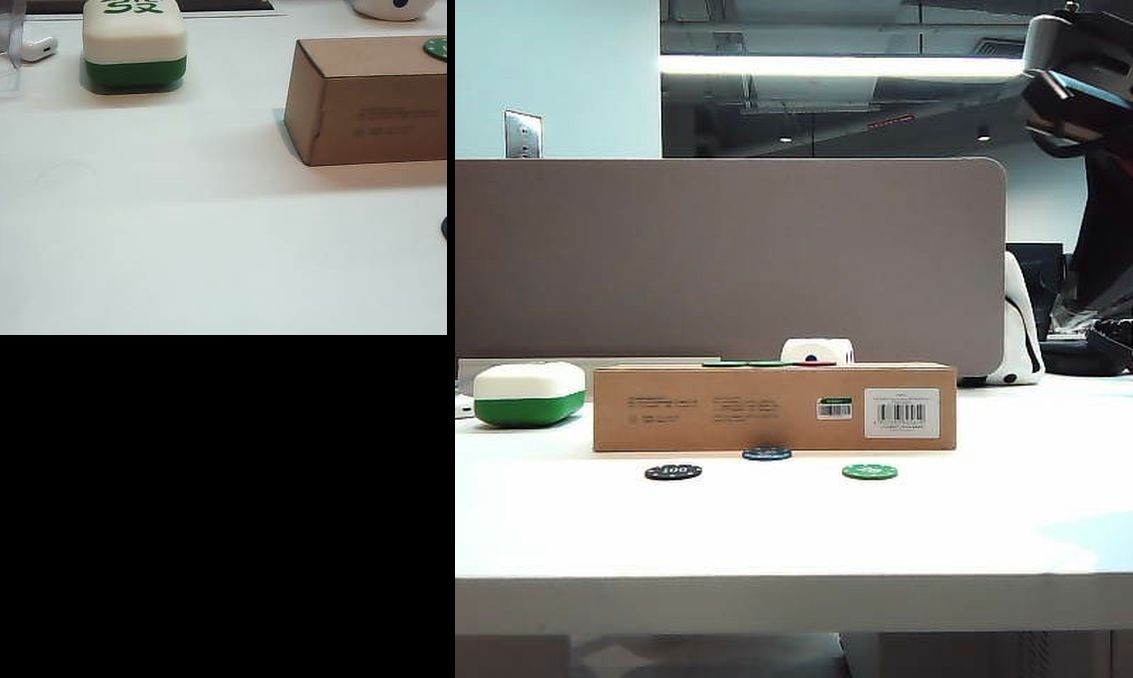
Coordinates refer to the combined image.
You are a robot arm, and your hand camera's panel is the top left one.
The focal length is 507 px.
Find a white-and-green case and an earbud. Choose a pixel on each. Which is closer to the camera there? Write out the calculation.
White-and-green case: pixel (136, 41), depth ≈ 40.8 cm
Earbud: pixel (39, 47), depth ≈ 48.0 cm
Compare the depths: 40.8 < 48.0
Closer: white-and-green case
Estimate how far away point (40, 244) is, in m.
0.293
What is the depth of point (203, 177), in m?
0.345
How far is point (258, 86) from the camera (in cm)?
45.1
